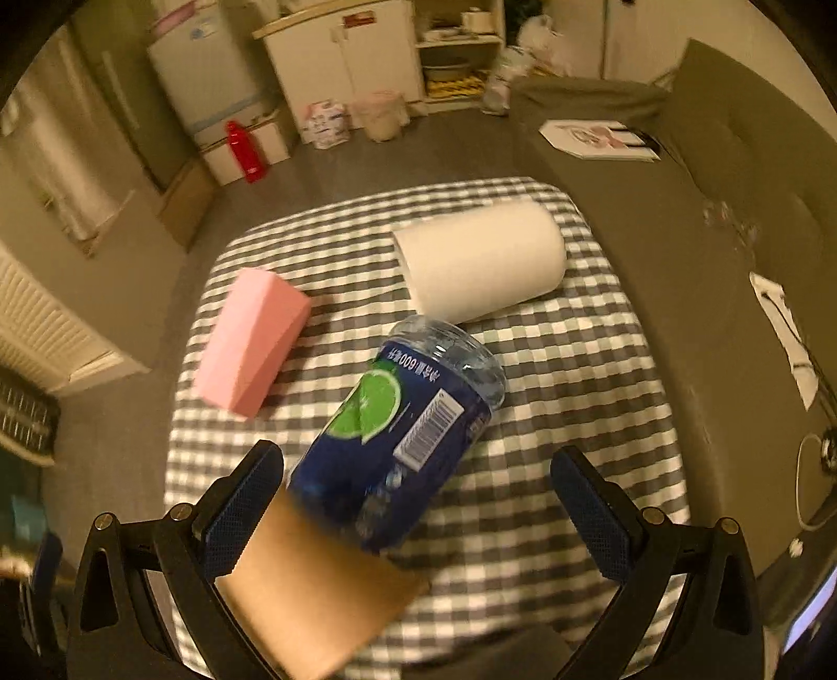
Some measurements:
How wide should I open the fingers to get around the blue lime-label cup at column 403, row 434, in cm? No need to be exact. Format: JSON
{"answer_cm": 6}
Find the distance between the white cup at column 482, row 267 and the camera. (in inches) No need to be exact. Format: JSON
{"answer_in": 7}
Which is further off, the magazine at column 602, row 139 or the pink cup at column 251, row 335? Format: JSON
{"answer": "magazine"}
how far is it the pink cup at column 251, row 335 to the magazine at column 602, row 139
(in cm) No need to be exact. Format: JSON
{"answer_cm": 96}
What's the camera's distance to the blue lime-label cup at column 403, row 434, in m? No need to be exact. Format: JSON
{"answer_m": 0.13}
